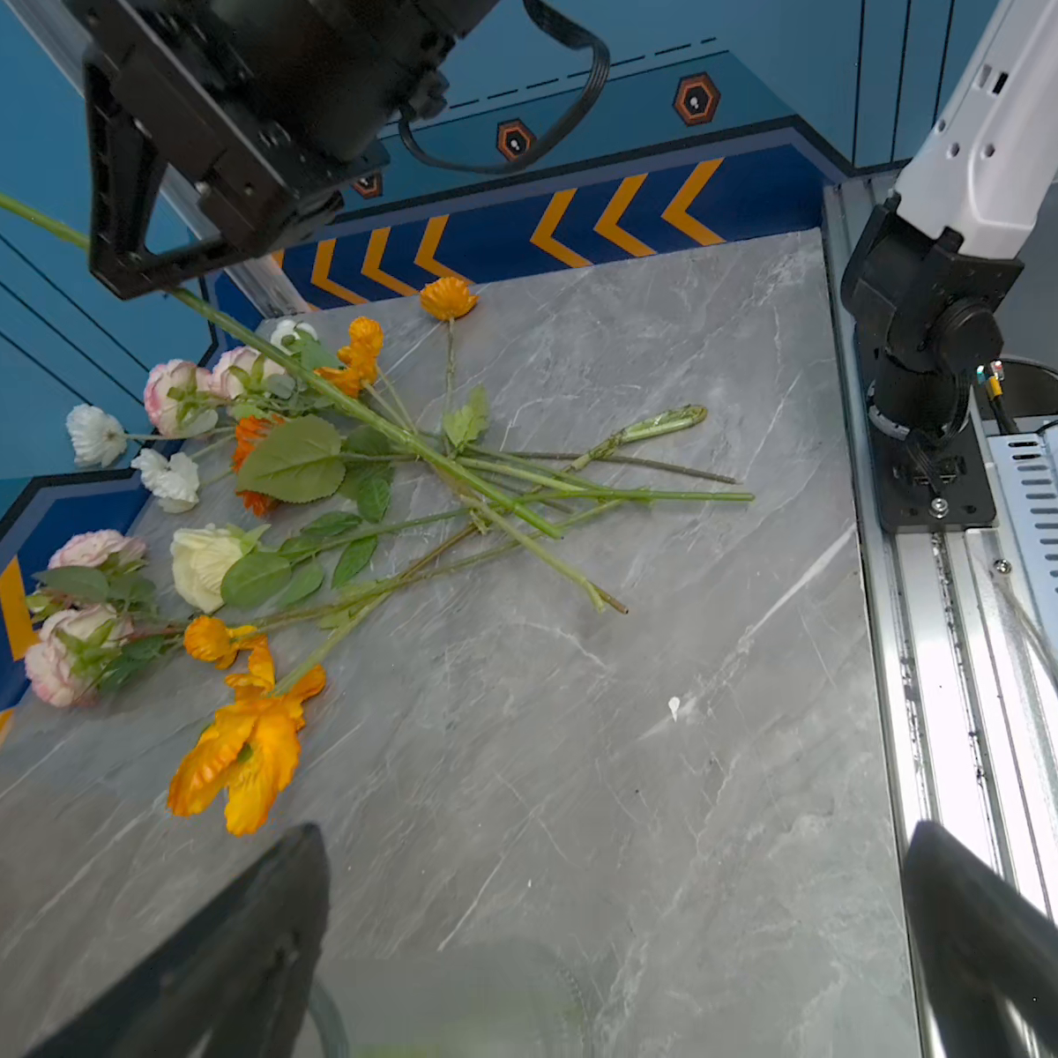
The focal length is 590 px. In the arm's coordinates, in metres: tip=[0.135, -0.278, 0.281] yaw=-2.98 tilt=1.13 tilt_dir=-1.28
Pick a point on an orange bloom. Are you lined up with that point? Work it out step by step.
Orange bloom: at (247, 751)
Spot straight below the gripper: (745, 954)
Error right in the picture ≈ -0.230 m
Error up in the picture ≈ 0.078 m
Picture right, in the arm's axes = (cos(yaw), sin(yaw)) = (cos(-2.98), sin(-2.98)) = (-0.987, -0.161)
Picture up, in the arm's axes = (-sin(yaw), cos(yaw)) = (0.161, -0.987)
Move = error right · picture right + error up · picture up = -0.230 · (-0.987, -0.161) + 0.078 · (0.161, -0.987) = (0.240, -0.040) m
New position = tip + move = (0.135, -0.278) + (0.240, -0.040) = (0.375, -0.318) m
Distance to move = √(0.240² + (-0.040)²) = 0.243 m
Lined up (within 0.02 m)? 0.243 ≥ 0.02, so no
